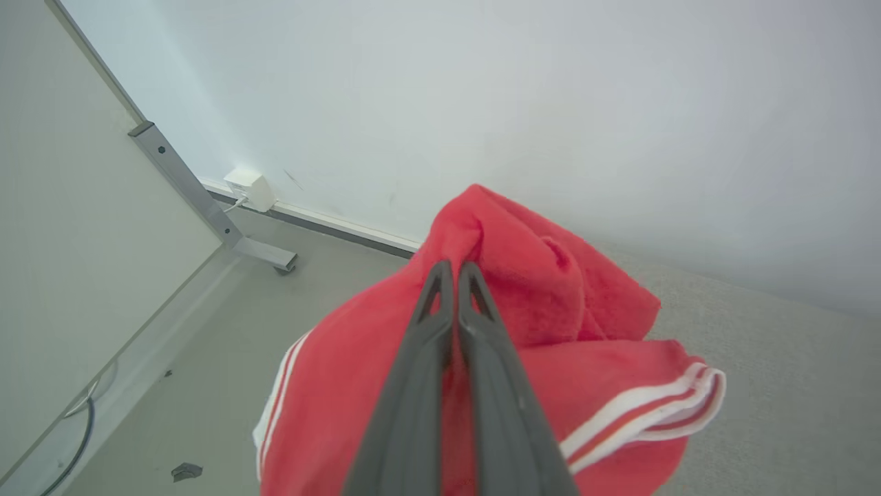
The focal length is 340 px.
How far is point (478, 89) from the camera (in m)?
0.434
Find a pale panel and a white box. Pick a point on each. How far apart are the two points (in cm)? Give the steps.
Pale panel: pixel (68, 241), depth ≈ 52.9 cm
White box: pixel (249, 189), depth ≈ 81.3 cm
Offset across the image ≈ 19.6 cm
Depth offset = 81.3 - 52.9 = 28.4 cm
Distance = √(offset across the image² + depth offset²) = √(19.6² + 28.4²) = 34.5 cm
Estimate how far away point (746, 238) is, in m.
0.410
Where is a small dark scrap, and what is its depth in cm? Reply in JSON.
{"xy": [186, 471], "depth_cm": 56.4}
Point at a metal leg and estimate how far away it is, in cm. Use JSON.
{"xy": [199, 192], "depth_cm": 69.9}
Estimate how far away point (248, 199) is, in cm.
84.4
